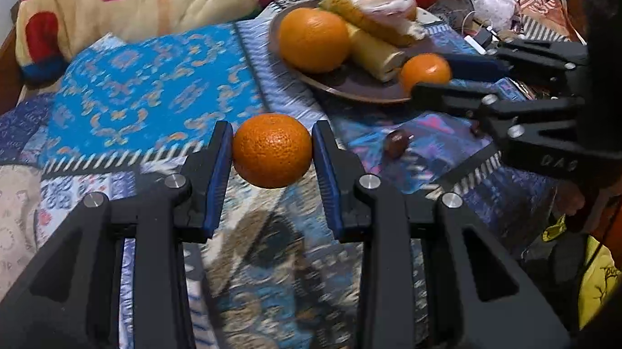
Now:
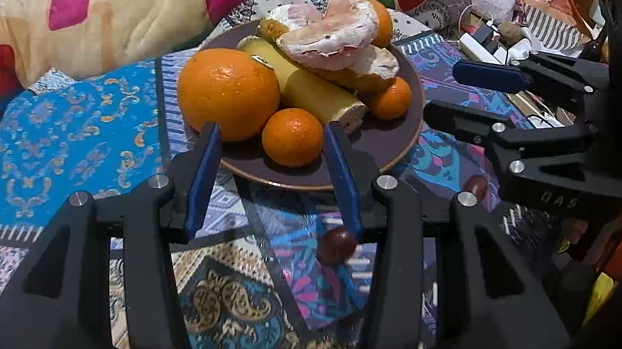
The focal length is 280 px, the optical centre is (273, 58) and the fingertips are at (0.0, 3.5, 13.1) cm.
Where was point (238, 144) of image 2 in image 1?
[326, 74]
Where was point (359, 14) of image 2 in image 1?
out of view
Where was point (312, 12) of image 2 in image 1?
out of view
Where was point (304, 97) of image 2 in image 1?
[365, 46]
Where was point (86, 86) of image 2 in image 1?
[170, 40]
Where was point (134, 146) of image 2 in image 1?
[229, 82]
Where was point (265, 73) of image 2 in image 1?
[344, 25]
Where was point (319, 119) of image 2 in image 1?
[375, 61]
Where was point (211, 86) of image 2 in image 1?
[308, 32]
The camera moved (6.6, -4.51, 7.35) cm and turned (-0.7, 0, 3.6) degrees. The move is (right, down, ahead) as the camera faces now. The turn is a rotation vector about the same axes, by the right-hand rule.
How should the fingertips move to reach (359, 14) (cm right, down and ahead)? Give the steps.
Same point in image 1: out of view, so can't triangulate
Estimated depth ≈ 17.5 cm
Right of the camera ≈ 5.6 cm
Down from the camera ≈ -2.9 cm
From the fingertips = (right, down, depth) − fingertips = (5.6, -2.9, 17.5) − (0.0, 3.5, 13.1) = (5.6, -6.4, 4.4) cm
If I closed now, would that point be between the fingertips? no
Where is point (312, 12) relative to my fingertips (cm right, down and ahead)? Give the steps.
Same point in image 1: out of view, so can't triangulate
Estimated depth ≈ 22.2 cm
Right of the camera = (x − centre x) × depth ÷ focal length = (312 − 273) × 22.2 ÷ 280 = 3.1 cm
Down from the camera = (y − centre y) × depth ÷ focal length = (12 − 58) × 22.2 ÷ 280 = -3.6 cm
From the fingertips = (right, down, depth) − fingertips = (3.1, -3.6, 22.2) − (0.0, 3.5, 13.1) = (3.1, -7.1, 9.1) cm
If I closed now, would that point be between the fingertips? no
